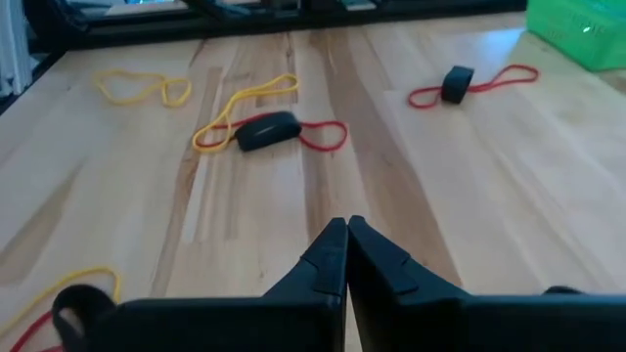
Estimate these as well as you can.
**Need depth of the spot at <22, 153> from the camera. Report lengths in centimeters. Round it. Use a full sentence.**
Seen from the camera, the spot at <22, 153> lies at a depth of 29 centimeters.

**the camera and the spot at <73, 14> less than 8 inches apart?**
No

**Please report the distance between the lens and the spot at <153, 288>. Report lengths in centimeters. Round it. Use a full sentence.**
From the lens, the spot at <153, 288> is about 19 centimeters away.

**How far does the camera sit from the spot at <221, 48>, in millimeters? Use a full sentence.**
The spot at <221, 48> is at a depth of 421 millimeters.

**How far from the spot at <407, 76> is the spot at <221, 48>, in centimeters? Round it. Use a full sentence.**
The spot at <221, 48> and the spot at <407, 76> sit about 25 centimeters from each other.

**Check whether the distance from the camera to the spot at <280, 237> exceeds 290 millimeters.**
No

